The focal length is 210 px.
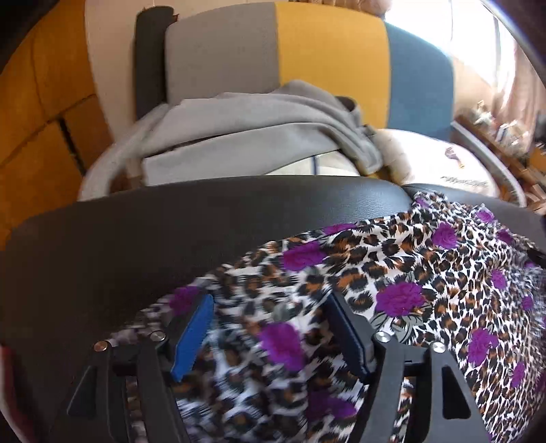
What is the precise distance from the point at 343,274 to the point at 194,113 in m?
0.491

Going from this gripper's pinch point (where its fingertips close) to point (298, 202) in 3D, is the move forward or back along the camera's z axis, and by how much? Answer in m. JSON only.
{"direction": "forward", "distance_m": 0.055}

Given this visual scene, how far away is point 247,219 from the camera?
175mm

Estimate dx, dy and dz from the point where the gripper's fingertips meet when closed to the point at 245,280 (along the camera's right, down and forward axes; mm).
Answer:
(-15, -6, 4)

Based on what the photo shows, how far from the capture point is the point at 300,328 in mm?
112

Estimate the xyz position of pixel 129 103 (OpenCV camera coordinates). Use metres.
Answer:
(-0.645, -0.619, 0.662)

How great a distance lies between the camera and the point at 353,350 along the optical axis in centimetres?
7.3

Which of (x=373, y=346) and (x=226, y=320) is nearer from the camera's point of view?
(x=373, y=346)

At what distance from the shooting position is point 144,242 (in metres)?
0.163

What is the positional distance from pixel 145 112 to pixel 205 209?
0.711 meters

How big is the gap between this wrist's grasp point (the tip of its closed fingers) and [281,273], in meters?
0.015

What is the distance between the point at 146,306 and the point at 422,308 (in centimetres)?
19.8

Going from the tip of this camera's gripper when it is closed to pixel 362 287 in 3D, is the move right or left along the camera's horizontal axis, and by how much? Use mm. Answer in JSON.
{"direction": "right", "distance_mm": 64}

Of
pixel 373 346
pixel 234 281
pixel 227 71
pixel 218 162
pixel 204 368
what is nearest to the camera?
pixel 373 346

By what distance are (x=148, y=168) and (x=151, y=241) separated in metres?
0.282

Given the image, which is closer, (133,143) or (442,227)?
(442,227)

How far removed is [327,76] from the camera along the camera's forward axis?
1.588 ft

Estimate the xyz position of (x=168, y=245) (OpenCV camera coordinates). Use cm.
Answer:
(-8.4, 0.7, 16.1)

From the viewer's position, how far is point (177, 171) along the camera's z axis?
14.24 inches

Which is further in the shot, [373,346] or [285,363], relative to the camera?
[285,363]

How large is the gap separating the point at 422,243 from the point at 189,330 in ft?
0.620

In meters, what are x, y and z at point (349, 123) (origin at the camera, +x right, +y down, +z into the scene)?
(0.208, -0.290, 0.452)

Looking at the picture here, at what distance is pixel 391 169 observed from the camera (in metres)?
0.480

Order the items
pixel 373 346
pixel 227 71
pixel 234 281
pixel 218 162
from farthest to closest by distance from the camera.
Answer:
pixel 227 71
pixel 218 162
pixel 234 281
pixel 373 346

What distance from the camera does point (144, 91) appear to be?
0.521 m

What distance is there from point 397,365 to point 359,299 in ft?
0.234

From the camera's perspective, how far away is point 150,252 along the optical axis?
156 millimetres
